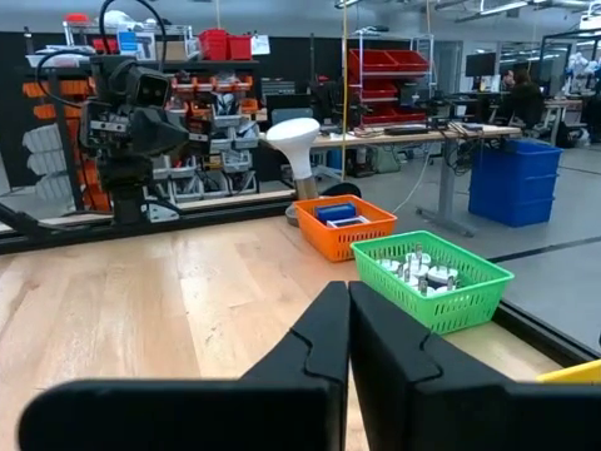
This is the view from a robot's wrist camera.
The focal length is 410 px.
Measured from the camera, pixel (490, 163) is 9.3ft away.
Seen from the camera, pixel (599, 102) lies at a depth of 13.2ft.
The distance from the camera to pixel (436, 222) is 9.4ft.
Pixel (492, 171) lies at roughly 9.3ft from the camera.
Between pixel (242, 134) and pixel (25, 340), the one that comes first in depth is pixel (25, 340).
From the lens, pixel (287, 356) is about 0.2ft away.
